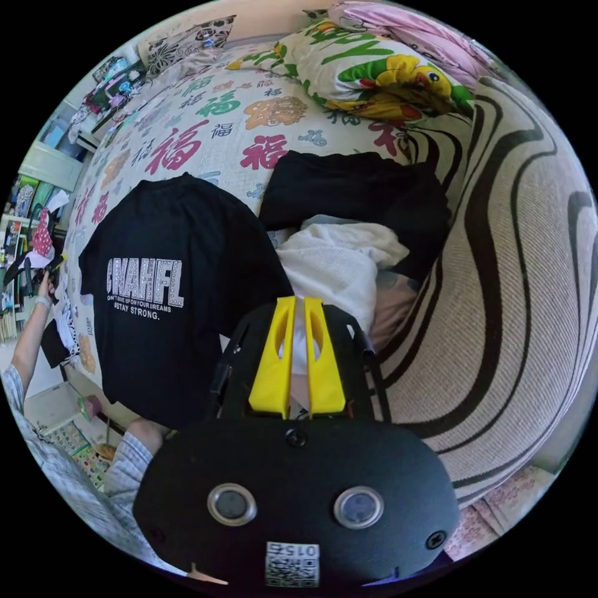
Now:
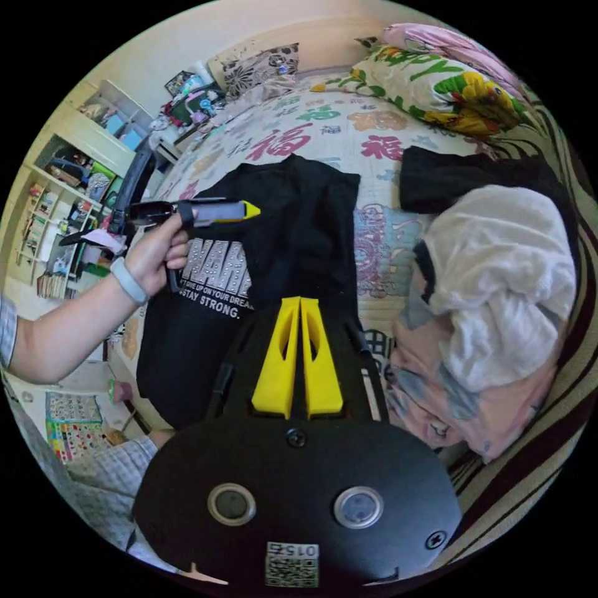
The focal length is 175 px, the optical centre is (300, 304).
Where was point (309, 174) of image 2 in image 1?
[191, 197]
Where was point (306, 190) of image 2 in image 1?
[188, 216]
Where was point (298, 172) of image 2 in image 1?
[182, 196]
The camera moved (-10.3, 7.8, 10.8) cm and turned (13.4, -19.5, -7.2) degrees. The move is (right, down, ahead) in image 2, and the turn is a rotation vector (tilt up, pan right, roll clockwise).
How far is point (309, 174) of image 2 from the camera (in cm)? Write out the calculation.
Same point in image 1: (191, 197)
Lens distortion: too large to triangulate
Depth ≈ 27.2 cm
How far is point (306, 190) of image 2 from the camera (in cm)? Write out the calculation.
Same point in image 1: (188, 216)
Lens distortion: too large to triangulate
Depth ≈ 26.9 cm
